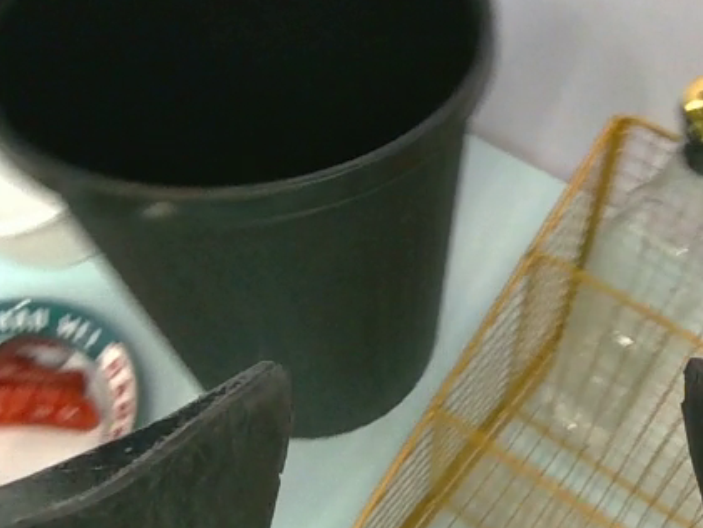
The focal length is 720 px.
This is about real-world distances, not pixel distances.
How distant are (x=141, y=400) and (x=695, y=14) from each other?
45.9 centimetres

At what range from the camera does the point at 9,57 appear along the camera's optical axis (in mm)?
364

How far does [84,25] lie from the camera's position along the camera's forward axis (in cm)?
41.1

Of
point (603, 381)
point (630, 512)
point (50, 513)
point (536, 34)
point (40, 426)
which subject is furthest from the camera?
point (536, 34)

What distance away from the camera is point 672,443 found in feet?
1.520

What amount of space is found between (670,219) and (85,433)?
40.5 centimetres

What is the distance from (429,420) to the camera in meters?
0.340

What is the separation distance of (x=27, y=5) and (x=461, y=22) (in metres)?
0.208

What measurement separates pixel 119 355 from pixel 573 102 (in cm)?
39.4

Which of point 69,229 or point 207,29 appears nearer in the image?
point 207,29

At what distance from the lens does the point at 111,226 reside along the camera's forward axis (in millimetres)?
306

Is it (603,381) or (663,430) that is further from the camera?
(663,430)

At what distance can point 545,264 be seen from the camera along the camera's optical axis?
34.5cm

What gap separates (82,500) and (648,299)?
0.282 m

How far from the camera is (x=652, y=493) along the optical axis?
1.463 ft

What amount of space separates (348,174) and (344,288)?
3.28 inches

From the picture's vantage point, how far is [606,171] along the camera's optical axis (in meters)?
0.361

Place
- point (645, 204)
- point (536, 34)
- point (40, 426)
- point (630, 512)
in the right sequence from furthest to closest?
point (536, 34) → point (40, 426) → point (630, 512) → point (645, 204)

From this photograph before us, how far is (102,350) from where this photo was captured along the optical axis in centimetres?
54.5

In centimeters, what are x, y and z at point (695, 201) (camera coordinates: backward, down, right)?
(-27.6, -2.6, 14.1)

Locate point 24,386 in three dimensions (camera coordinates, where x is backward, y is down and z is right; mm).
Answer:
(-513, 81, -209)

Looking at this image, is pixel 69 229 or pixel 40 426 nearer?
pixel 40 426

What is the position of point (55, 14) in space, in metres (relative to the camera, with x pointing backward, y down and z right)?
(-0.396, -0.124, -0.144)
